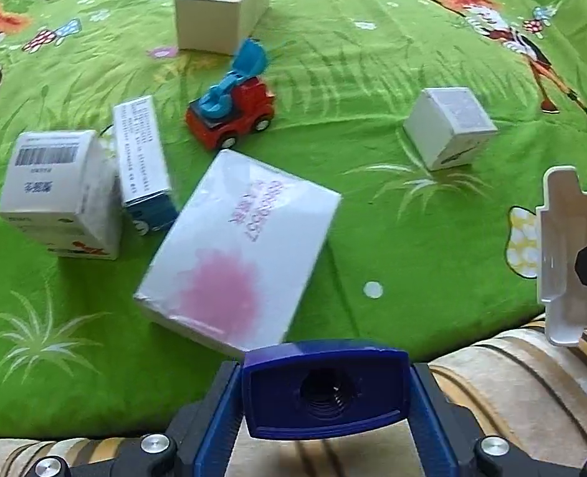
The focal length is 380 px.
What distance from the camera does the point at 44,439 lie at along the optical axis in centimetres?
15.1

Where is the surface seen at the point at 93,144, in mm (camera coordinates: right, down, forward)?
(-84, -40, 144)

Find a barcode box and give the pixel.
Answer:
(59, 190)

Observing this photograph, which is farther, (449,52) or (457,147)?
(449,52)

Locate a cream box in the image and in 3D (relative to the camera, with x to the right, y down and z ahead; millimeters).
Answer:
(223, 4), at (-53, -168, 236)

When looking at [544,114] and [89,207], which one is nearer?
[89,207]

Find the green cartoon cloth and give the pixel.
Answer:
(392,87)

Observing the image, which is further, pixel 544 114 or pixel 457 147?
pixel 544 114

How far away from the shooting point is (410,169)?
246 mm

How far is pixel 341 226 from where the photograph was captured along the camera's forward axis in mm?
220

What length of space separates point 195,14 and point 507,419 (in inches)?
12.28

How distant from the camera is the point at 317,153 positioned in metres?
0.242

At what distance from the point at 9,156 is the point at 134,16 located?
17.8 cm

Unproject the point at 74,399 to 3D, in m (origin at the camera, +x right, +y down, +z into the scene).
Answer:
(-0.113, 0.078, 0.159)

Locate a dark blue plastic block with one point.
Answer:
[326, 399]

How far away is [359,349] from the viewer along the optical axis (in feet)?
0.350

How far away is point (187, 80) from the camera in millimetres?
260

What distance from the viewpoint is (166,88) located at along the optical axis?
254 mm

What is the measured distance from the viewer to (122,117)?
19.5 centimetres

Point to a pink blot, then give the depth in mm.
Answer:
(222,296), 158 mm

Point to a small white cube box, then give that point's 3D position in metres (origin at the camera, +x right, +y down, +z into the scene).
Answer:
[447,126], at (0.093, -0.071, 0.216)

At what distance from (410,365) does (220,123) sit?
173mm

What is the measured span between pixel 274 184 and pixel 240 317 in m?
0.068
